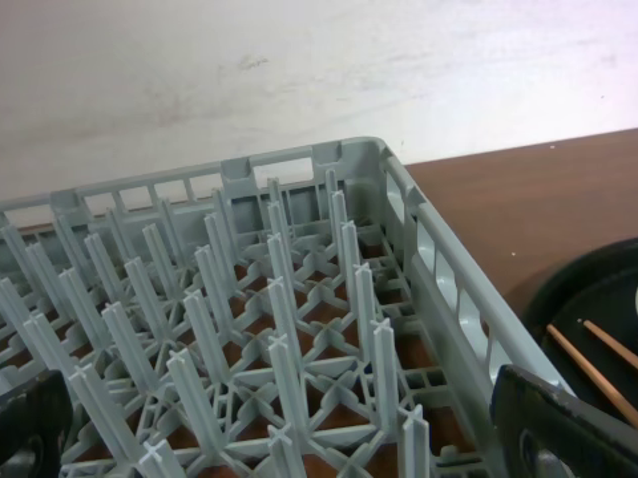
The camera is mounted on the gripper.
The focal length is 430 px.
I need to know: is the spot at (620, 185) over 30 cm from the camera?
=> yep
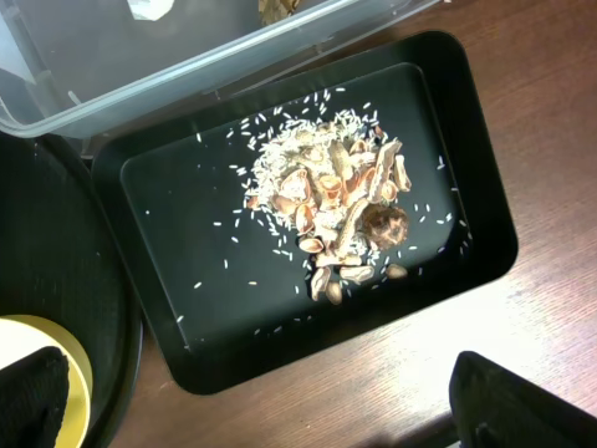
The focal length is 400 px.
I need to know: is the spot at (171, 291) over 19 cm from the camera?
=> yep
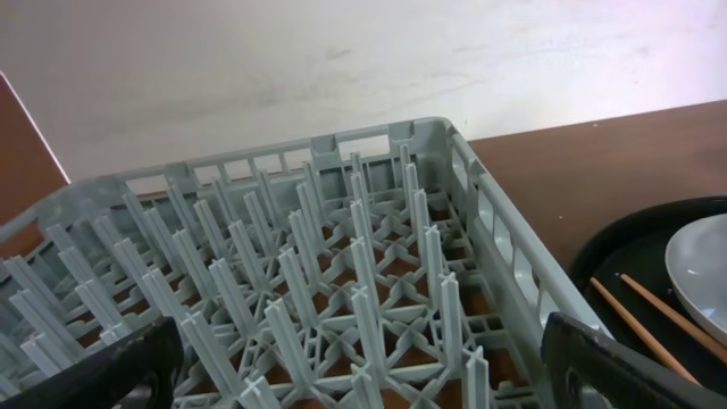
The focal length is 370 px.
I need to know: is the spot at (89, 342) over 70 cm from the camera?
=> nope
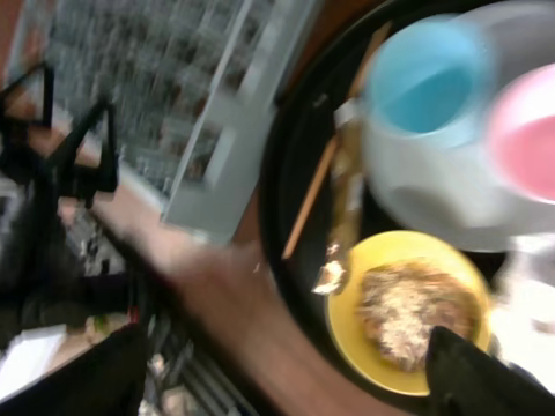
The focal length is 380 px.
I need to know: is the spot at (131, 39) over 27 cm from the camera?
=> yep
